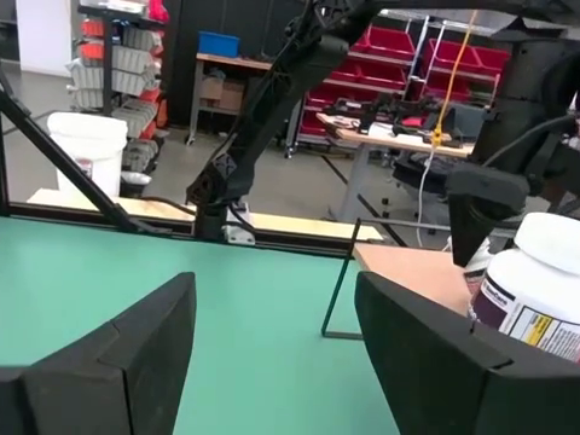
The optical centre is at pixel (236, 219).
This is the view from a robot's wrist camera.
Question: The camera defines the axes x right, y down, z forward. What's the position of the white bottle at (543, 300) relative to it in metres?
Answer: (0.174, 0.045, 0.219)

